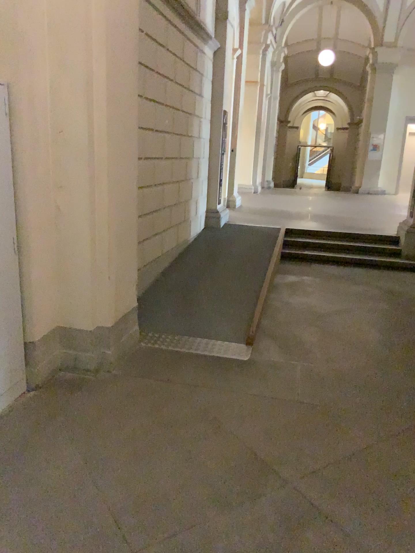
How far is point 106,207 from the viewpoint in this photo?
10.3 ft

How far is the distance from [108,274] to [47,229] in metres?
0.53

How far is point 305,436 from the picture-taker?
2662mm

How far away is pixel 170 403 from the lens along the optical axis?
2.95 metres

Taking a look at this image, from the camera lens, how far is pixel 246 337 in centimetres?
398

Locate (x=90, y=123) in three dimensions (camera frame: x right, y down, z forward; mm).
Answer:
(-730, -929, 2896)

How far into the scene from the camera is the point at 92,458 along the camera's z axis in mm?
2379

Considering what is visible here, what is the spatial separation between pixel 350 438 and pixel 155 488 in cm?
118

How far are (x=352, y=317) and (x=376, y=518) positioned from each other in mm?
2779

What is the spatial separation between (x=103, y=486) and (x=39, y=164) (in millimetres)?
1893

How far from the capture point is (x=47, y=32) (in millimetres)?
2707

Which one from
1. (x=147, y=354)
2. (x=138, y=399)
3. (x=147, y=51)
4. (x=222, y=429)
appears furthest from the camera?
(x=147, y=51)

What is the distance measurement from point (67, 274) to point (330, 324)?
261 centimetres

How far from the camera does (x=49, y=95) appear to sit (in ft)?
9.23

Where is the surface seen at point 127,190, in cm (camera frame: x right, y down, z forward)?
(-56, -57, 324)

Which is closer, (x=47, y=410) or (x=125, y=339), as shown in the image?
(x=47, y=410)

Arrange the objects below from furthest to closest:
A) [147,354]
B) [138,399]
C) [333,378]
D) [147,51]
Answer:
[147,51] → [147,354] → [333,378] → [138,399]

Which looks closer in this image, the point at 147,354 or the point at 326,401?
the point at 326,401

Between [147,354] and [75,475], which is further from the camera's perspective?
[147,354]

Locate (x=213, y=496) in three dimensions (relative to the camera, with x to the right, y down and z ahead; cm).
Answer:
(3, 107, 217)

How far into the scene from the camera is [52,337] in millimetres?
3117

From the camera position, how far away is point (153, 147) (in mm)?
4762

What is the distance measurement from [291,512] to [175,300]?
2.75 meters
